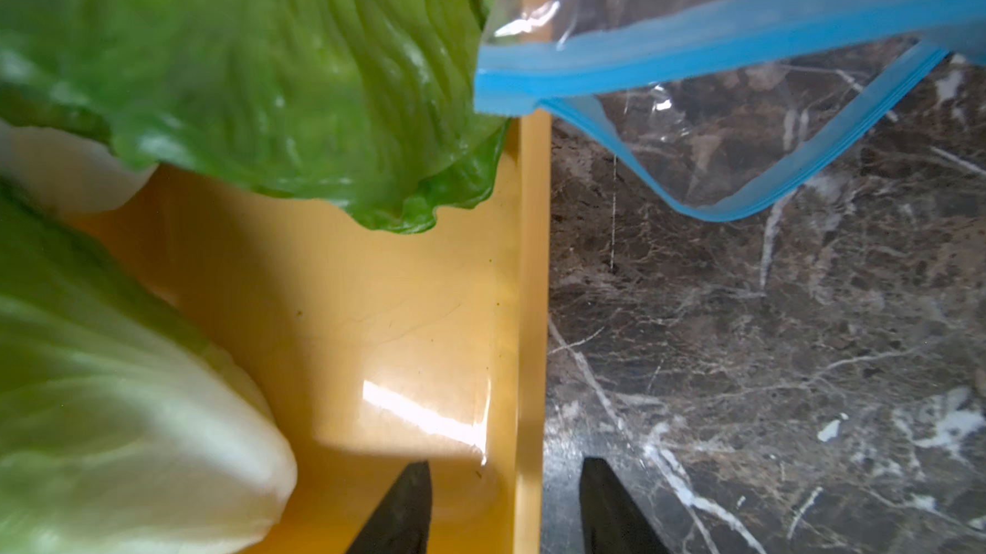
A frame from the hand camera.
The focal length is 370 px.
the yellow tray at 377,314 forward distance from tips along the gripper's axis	9.1 centimetres.
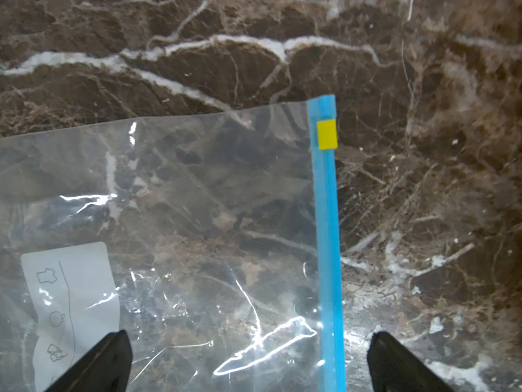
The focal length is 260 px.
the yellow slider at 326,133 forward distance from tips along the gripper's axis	7.0 centimetres.
